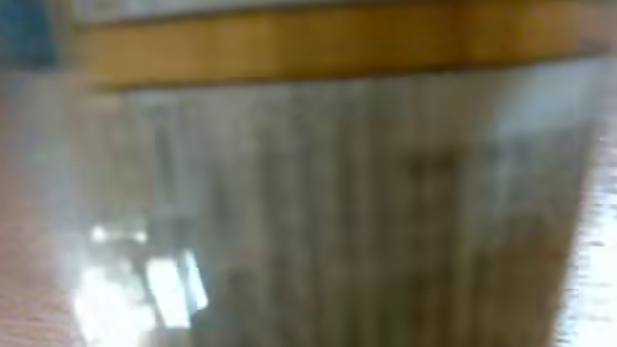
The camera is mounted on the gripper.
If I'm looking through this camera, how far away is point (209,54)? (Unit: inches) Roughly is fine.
Point (209,54) sits 3 inches from the camera.
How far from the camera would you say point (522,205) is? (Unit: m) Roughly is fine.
Along the camera's viewing axis, point (522,205) is 0.08 meters out.
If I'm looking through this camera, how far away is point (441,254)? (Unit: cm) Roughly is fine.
Relative to the camera, point (441,254) sits at a depth of 9 centimeters.
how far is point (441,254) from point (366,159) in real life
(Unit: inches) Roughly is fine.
In the real scene, point (366,159) and point (441,254) are separated by 1 inch, point to point.
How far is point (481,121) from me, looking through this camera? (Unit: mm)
Point (481,121) lies at roughly 74 millimeters from the camera.
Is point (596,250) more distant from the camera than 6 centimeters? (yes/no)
yes
